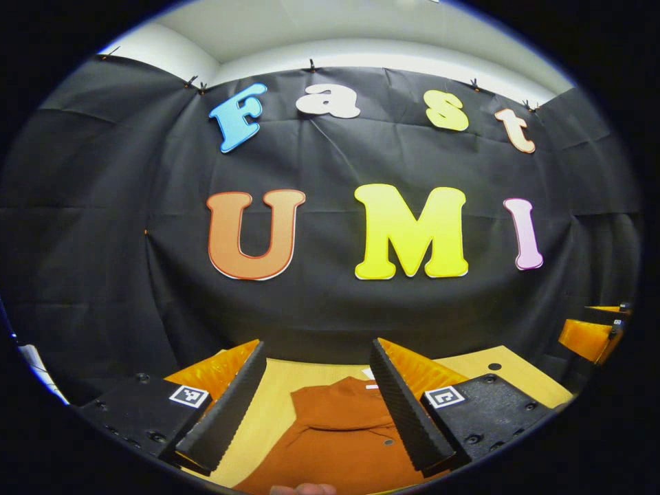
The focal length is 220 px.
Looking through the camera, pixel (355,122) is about 60.3 cm away.
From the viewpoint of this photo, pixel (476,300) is 54.2 cm away.
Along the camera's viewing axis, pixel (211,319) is 59.9 cm out.
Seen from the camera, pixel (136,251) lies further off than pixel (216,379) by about 47.8 cm.
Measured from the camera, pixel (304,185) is 60.6 cm away.
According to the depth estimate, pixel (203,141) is 64.3 cm from the camera.
